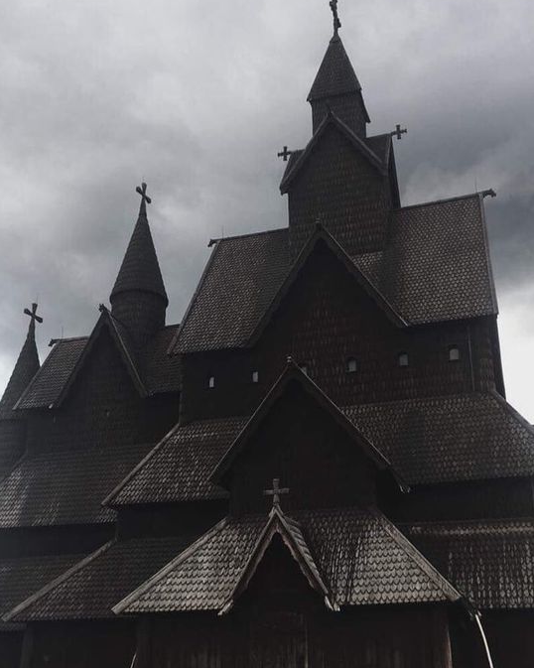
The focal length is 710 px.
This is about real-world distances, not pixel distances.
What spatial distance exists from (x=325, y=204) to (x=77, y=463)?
12066mm

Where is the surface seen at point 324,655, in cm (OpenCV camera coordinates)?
(118, 664, 1438)

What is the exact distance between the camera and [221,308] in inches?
943

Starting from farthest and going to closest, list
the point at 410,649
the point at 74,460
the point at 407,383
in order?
the point at 74,460 → the point at 407,383 → the point at 410,649

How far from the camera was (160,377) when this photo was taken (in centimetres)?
2473

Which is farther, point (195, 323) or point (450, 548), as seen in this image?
point (195, 323)

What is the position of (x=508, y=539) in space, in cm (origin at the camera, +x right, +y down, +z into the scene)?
(549, 466, 1598)

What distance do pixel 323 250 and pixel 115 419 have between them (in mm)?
8929

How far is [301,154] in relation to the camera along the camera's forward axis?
25.8 meters

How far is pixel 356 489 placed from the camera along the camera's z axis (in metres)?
16.6

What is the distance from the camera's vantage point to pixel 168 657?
15.4 m

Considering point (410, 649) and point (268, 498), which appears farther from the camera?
point (268, 498)

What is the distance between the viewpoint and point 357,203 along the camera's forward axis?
24.6 meters

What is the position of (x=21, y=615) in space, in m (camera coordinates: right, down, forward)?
(-6.00, 6.87, 17.04)

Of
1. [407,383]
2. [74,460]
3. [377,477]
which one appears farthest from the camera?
[74,460]

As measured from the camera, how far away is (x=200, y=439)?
20.8 metres

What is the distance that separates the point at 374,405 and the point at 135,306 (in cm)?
1175

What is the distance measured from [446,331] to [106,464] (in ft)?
37.4

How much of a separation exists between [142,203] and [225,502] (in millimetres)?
16305

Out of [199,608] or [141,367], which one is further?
[141,367]

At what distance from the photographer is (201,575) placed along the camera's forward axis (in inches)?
614

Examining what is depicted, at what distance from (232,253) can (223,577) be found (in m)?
13.9

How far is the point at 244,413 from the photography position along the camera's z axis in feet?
69.9
